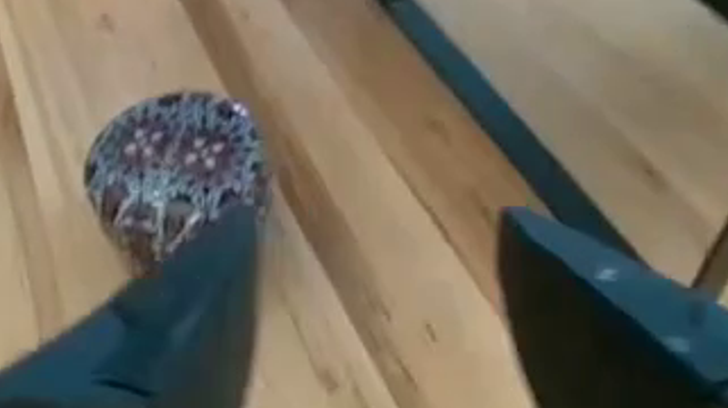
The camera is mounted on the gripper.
Along the gripper's pointing direction, the pink patterned holder @ x=175, y=159 lies ahead of the fingertips by 12.7 centimeters.
Compared with the fingertips, the pink patterned holder @ x=175, y=159 sits off to the side by 5.9 centimeters to the left.
